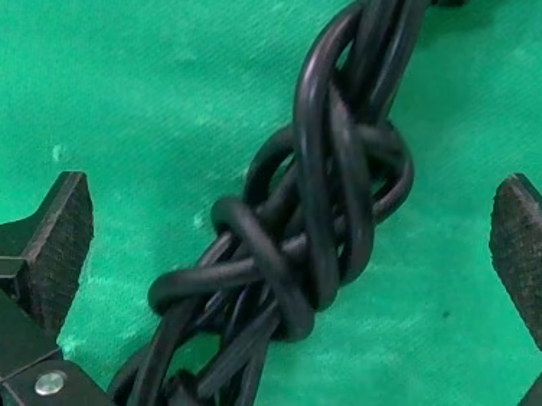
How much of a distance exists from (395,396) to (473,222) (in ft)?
0.19

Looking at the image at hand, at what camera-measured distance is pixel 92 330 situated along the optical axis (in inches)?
7.59

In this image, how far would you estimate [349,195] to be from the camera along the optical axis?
0.487ft

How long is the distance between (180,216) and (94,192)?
0.087ft

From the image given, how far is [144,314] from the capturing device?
19.2 cm

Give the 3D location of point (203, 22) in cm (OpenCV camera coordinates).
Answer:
(-1.9, -5.1, 17.4)

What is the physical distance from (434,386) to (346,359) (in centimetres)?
2.9

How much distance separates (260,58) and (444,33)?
5.2 centimetres

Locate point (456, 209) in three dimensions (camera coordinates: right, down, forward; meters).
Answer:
(0.054, 0.002, 0.185)

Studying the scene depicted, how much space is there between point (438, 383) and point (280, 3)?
124mm

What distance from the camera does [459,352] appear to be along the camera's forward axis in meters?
0.20

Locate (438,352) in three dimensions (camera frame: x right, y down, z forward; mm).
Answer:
(51, 45, 195)

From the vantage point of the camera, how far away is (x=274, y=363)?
0.639 ft

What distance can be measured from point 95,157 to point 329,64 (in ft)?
0.25

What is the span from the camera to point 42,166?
0.18 m

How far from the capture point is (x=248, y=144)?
181mm

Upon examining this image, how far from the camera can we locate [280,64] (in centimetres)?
17.6

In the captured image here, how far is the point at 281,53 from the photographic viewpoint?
6.92 inches
